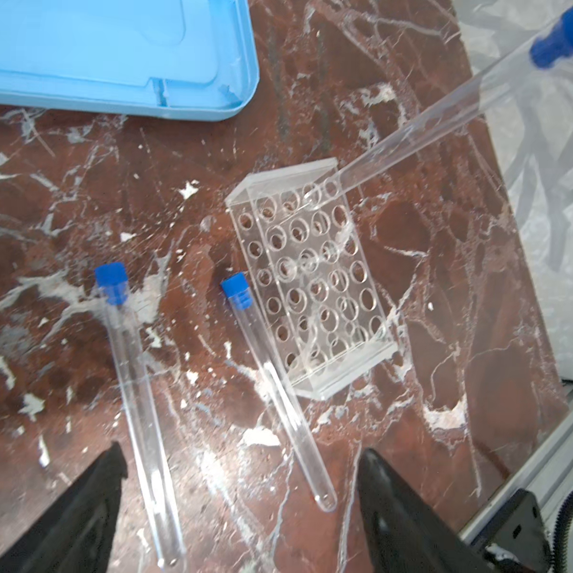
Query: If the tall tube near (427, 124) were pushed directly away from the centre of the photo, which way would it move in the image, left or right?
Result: Right.
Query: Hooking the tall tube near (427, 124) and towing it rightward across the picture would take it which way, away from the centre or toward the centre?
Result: Away from the centre.
